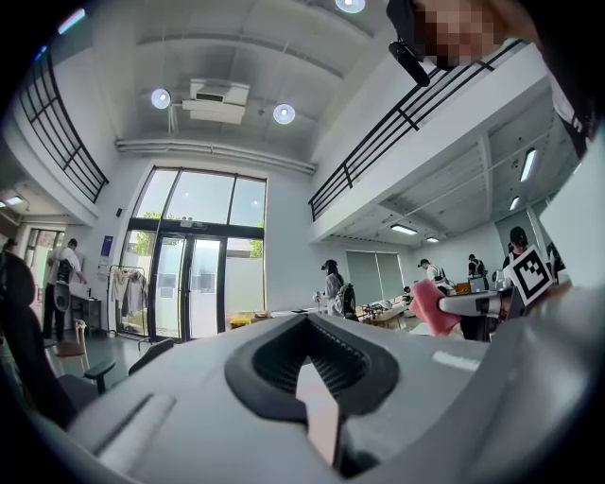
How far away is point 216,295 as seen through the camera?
8.657 feet

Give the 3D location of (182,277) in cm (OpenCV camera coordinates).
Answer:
(-253.9, 70.4, 244.2)

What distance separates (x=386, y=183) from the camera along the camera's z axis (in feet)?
5.92

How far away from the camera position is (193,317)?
2.31 metres

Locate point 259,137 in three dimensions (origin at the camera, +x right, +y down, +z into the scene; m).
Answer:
(-1.389, -3.334, 3.768)

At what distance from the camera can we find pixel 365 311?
364.8 cm

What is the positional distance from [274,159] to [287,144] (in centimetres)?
104.3

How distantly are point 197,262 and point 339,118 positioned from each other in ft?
15.13

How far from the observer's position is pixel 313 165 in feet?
12.97

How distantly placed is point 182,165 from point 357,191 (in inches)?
176.27

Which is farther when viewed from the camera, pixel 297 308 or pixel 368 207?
pixel 297 308

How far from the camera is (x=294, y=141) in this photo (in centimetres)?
402.1

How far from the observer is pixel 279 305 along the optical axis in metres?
2.88

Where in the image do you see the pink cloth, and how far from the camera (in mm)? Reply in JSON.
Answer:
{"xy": [429, 306], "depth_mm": 196}

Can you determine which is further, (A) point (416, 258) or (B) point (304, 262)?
(A) point (416, 258)

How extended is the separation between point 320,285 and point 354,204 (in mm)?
2058

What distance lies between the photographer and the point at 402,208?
2.61 meters
